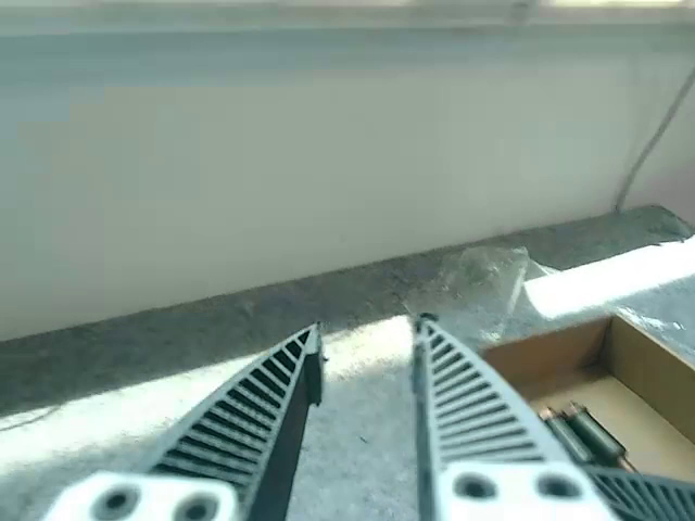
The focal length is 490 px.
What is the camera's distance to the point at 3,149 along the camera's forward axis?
37.2 cm

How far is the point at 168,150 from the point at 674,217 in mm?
667

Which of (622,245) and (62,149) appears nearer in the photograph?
(62,149)

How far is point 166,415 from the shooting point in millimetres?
363

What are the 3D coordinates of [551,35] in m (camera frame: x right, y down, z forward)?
(0.215, -0.238, 0.521)

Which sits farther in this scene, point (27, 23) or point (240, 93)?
point (240, 93)

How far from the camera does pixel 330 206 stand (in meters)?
0.51

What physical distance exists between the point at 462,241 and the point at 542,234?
11.1cm

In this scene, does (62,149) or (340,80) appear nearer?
(62,149)

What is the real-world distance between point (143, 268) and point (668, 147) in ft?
2.28

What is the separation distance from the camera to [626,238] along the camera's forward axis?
62.3cm

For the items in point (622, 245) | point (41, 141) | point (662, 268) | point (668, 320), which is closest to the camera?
point (41, 141)

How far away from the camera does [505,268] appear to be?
0.50 metres

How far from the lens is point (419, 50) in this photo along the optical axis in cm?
47.0

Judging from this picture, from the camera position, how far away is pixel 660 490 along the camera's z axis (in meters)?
0.14

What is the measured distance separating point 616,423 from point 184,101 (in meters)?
0.42

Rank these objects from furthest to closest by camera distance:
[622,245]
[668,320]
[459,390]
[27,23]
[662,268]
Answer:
[622,245], [662,268], [668,320], [27,23], [459,390]

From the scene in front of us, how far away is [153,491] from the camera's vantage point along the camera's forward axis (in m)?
0.07

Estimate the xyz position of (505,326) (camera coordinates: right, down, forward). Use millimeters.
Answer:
(146, 61, 455)

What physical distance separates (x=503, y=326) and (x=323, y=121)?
25.6cm

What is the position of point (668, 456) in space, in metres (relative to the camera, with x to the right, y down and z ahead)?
(0.218, 0.134, 0.333)

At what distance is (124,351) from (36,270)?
10.1 cm

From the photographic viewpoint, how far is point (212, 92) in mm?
413
